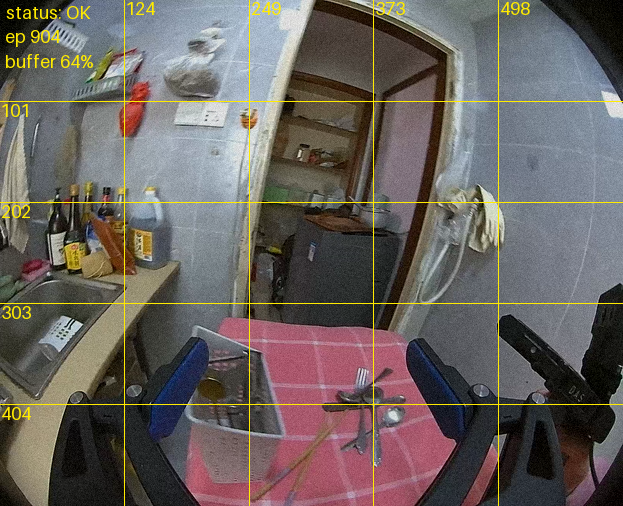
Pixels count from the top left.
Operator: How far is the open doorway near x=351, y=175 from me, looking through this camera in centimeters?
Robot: around 195.3 cm
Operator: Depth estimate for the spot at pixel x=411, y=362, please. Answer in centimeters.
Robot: around 10.2 cm
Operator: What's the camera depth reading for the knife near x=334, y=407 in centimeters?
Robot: around 34.6 cm
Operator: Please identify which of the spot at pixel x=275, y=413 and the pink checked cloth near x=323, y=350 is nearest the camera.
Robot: the spot at pixel x=275, y=413
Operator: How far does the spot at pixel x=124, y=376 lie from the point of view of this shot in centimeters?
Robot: around 59.8 cm
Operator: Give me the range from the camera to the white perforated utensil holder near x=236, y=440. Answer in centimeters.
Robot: around 14.5 cm
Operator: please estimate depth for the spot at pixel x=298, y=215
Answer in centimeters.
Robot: around 204.2 cm
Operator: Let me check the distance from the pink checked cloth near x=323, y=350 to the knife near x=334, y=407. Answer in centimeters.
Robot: around 13.4 cm
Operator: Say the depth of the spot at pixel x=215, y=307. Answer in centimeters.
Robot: around 82.5 cm
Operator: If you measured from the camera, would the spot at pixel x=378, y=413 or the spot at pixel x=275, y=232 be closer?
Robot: the spot at pixel x=378, y=413
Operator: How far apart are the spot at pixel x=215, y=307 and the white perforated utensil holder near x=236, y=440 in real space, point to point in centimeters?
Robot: around 73.6 cm
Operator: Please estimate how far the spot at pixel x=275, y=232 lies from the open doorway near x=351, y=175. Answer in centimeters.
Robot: around 82.3 cm
